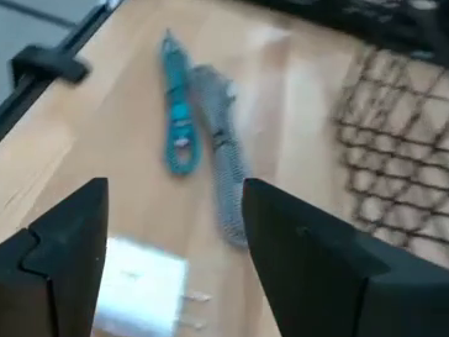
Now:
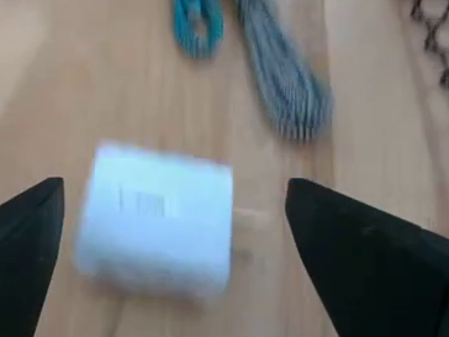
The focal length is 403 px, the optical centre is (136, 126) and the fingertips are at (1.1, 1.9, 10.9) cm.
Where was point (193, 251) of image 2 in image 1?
[153, 311]
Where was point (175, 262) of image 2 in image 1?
[142, 319]
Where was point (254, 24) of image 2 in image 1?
[222, 157]
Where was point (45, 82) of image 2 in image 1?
[68, 180]
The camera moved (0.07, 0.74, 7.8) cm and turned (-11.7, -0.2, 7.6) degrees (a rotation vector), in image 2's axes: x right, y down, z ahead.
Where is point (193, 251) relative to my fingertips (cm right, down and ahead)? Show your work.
Match in image 1: (153, 311)
Lens distortion: small
With the camera's turn undone = (153, 311) rotated by (11.7, 0.2, -7.6) degrees = (171, 215)
Disparity in y = 215 - 251 = -36 px
Pixels from centre = 215 - 126 = 89 px
Depth = (focal length · move down - pixels from centre · move ahead) / disparity = (403 · 0.74 - 89 · 7.8) / (-36) = (298.22 - 694.2) / (-36) = -395.98 / (-36) = 11.0 cm
Right of the camera = (x - centre x) · depth / focal length = (193 - 136) · 11.0 / 403 = 1.6 cm
Down from the camera = (y - centre y) · depth / focal length = (251 - 126) · 11.0 / 403 = 3.4 cm
Offset = (right, down, depth) - fingertips = (1.6, 3.4, 11.0) - (1.1, 1.9, 10.9) = (0.5, 1.5, 0.1) cm
Would the fingertips close on that exact spot? maybe
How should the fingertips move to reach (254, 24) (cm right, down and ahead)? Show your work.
Match in image 1: (222, 157)
Lens distortion: small
With the camera's turn undone = (222, 157) rotated by (11.7, 0.2, -7.6) degrees = (222, 63)
Disparity in y = 63 - 24 = 39 px
Pixels from centre = 63 - 126 = -63 px
Depth = (focal length · move down - pixels from centre · move ahead) / disparity = (403 · 0.74 - (-63) · 7.8) / 39 = (298.22 - (-491.4)) / 39 = 789.62 / 39 = 20.2 cm
Right of the camera = (x - centre x) · depth / focal length = (254 - 136) · 20.2 / 403 = 5.9 cm
Down from the camera = (y - centre y) · depth / focal length = (24 - 126) · 20.2 / 403 = -5.1 cm
Offset = (right, down, depth) - fingertips = (5.9, -5.1, 20.2) - (1.1, 1.9, 10.9) = (4.8, -7.0, 9.3) cm
Would the fingertips close on that exact spot? no
